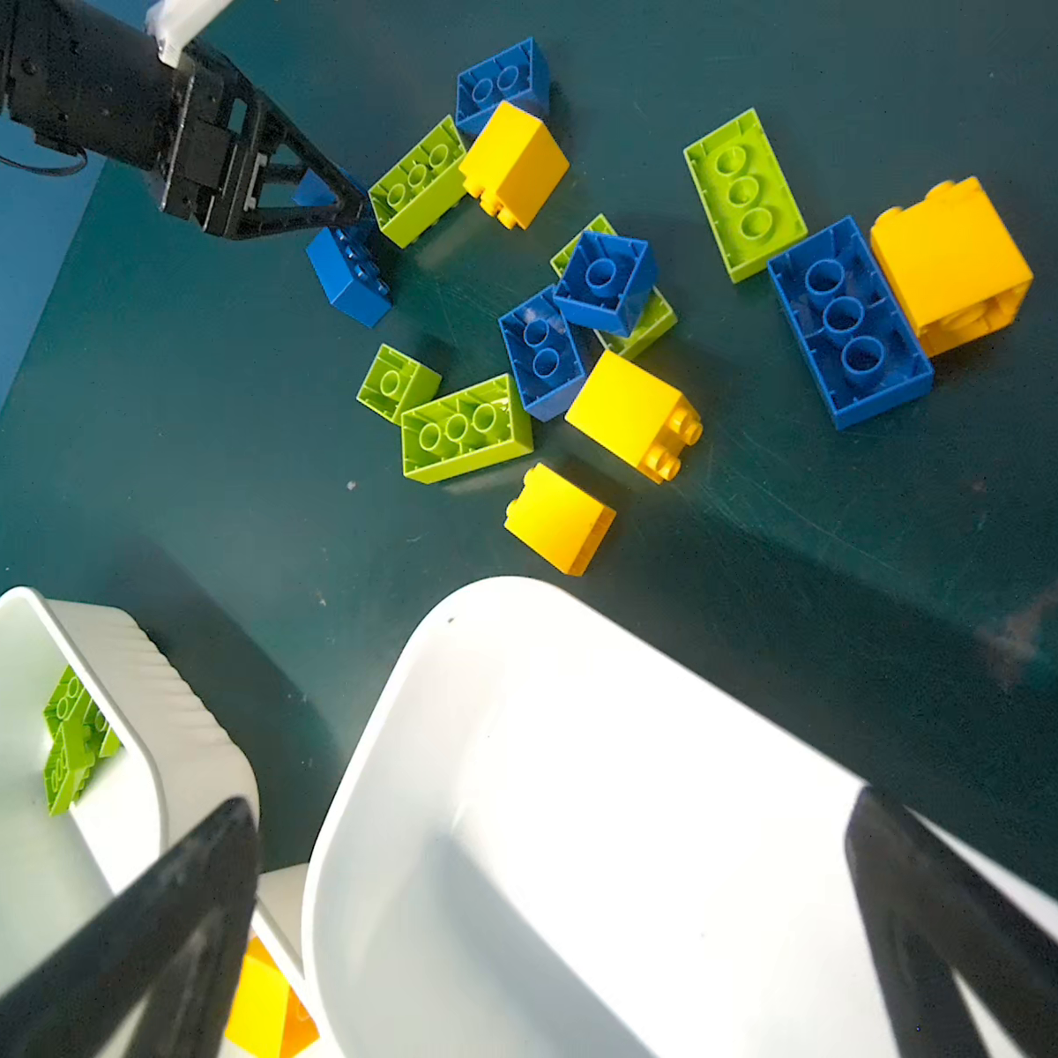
Imagine someone sliding the yellow brick @ (949,258) over to the green brick @ (756,218). Right or left, in the image? Format: JSON
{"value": "left"}
The yellow brick @ (949,258) needs to end up where the blue studded plastic brick @ (867,361) is; how far left/right, up/down and forward/back should it go by the camera's axes? Report lengths in inches. Positive means right and up and forward. Format: JSON
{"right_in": -0.5, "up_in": -1.0, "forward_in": 1.0}
